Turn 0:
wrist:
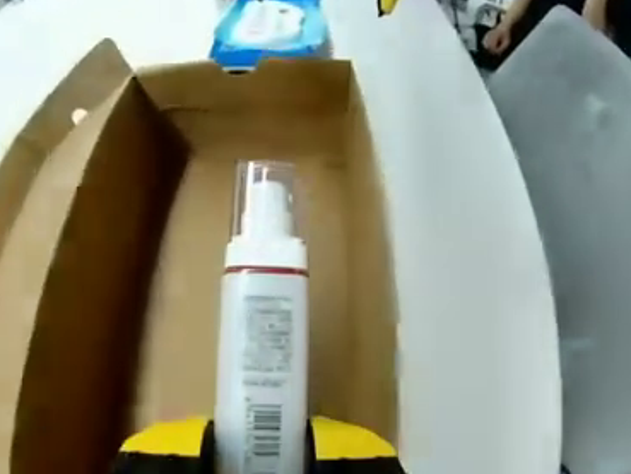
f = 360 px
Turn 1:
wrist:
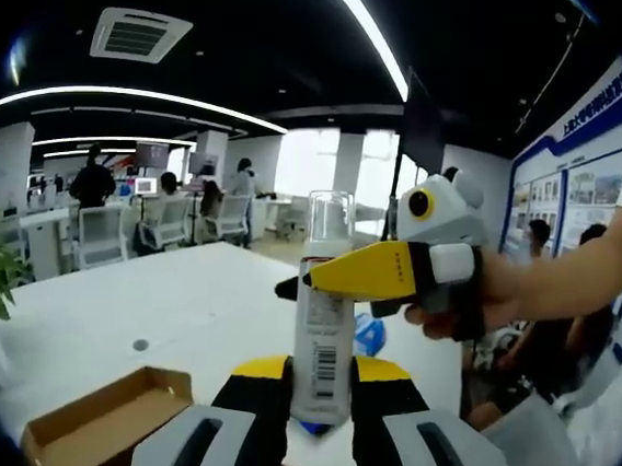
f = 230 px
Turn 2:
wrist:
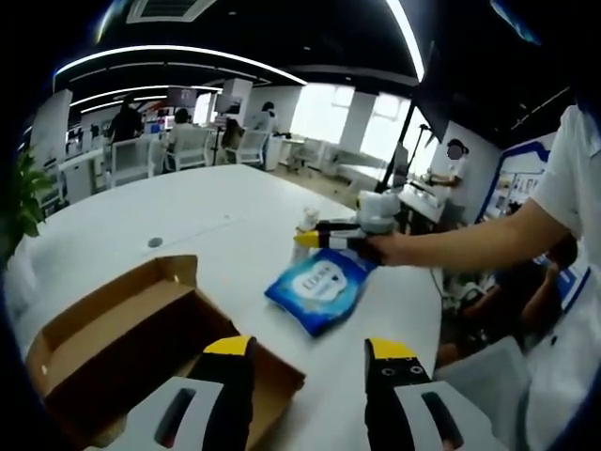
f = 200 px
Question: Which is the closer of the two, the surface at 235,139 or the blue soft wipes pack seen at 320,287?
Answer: the blue soft wipes pack seen at 320,287

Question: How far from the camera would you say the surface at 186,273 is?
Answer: 8.6 inches

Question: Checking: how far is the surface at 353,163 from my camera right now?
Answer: 168.5 inches

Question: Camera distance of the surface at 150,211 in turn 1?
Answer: 82.4 inches

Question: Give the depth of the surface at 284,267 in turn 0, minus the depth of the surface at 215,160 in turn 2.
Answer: -100.2 inches

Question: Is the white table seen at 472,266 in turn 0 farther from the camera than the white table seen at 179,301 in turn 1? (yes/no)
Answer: no

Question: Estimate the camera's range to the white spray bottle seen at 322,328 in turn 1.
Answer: 3.8 inches

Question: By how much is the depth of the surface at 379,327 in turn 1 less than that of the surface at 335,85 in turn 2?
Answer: 126.0 inches

